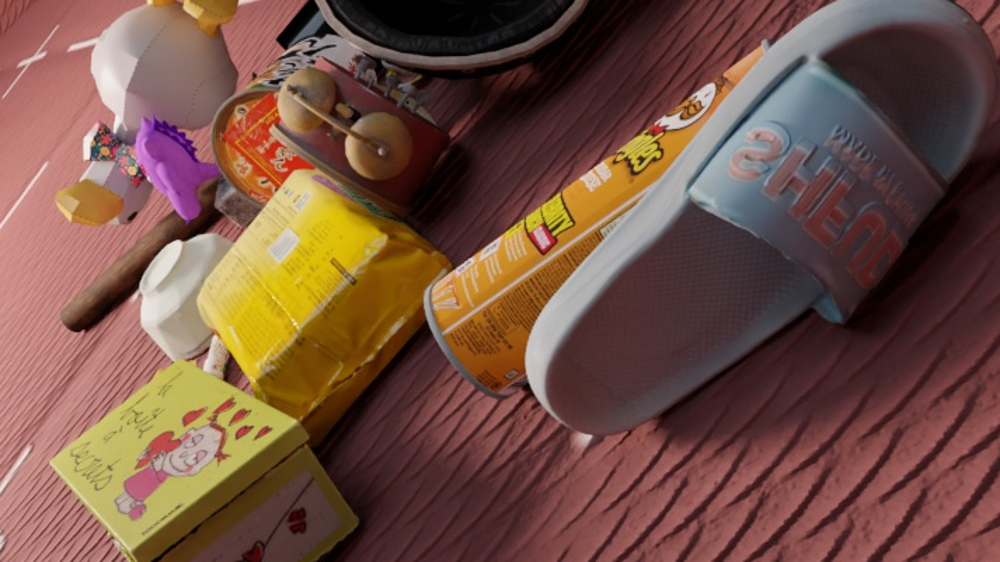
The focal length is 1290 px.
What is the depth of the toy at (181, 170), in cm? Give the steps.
Edges: (136, 138), (202, 209)
True size across the view: about 8.8 cm
Size in pixels = sqrt((202 - 136)^2 + (209 - 138)^2) = 97 px
Depth = focal length * true size / size in pixels = 1290 * 8.8 / 97 = 117.0 cm
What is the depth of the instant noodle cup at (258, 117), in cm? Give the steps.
Edges: (218, 186), (370, 58)
True size across the view: about 16.4 cm
Size in pixels = sqrt((370 - 218)^2 + (186 - 58)^2) = 199 px
Depth = focal length * true size / size in pixels = 1290 * 16.4 / 199 = 106.3 cm
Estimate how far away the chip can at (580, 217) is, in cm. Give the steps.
Edges: (764, 42), (502, 398)
True size across the view: about 22.5 cm
Size in pixels = sqrt((764 - 502)^2 + (398 - 42)^2) = 442 px
Depth = focal length * true size / size in pixels = 1290 * 22.5 / 442 = 65.7 cm
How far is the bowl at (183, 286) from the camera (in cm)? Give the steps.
Edges: (201, 234), (172, 361)
True size across the view: about 11.1 cm
Size in pixels = sqrt((201 - 172)^2 + (361 - 234)^2) = 130 px
Depth = focal length * true size / size in pixels = 1290 * 11.1 / 130 = 110.1 cm
